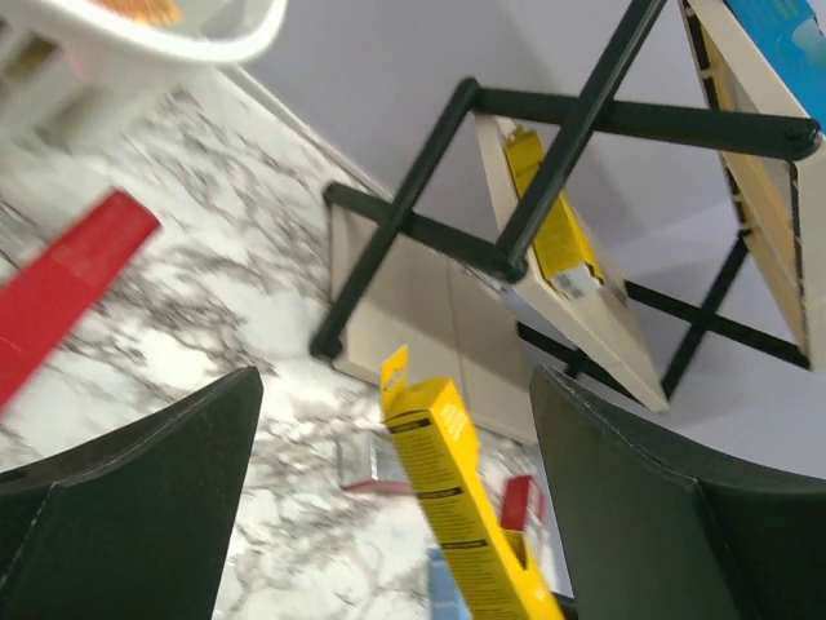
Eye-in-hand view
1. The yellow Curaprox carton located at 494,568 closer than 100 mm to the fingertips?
No.
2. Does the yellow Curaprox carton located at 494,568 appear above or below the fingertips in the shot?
Below.
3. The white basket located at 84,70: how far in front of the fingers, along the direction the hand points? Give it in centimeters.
19.3
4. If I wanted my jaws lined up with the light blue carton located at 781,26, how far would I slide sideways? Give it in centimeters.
27.6 to the right
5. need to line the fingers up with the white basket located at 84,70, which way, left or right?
left
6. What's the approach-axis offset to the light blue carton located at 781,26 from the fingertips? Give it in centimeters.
32.0
